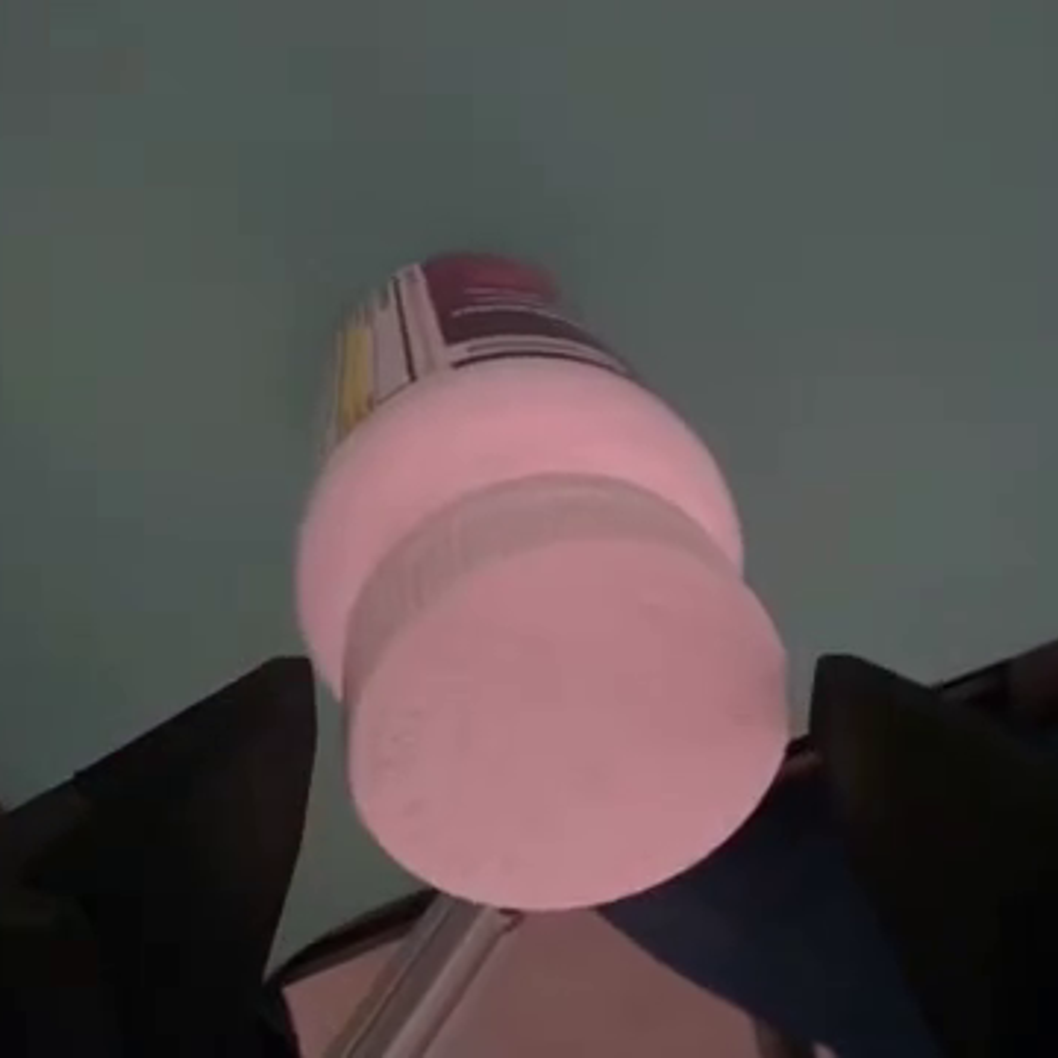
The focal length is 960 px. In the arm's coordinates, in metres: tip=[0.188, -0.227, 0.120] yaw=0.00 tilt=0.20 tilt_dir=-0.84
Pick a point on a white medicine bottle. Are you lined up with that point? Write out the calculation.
White medicine bottle: at (518, 559)
Spot straight below the gripper: (563, 686)
Gap right in the picture ≈ -0.004 m
Gap up in the picture ≈ 0.016 m
Picture right, in the arm's axes = (cos(yaw), sin(yaw)) = (cos(0.00), sin(0.00)) = (1.000, 0.000)
Picture up, in the arm's axes = (-sin(yaw), cos(yaw)) = (0.000, 1.000)
Move = gap right × picture right + gap up × picture up = -0.004 × (1.000, 0.000) + 0.016 × (0.000, 1.000) = (-0.004, 0.016) m
Goal = tip + move = (0.188, -0.227) + (-0.004, 0.016) = (0.184, -0.211) m
Length of the move = √((-0.004)² + 0.016²) = 0.016 m
Lined up (within 0.02 m)? 0.016 < 0.02, so yes
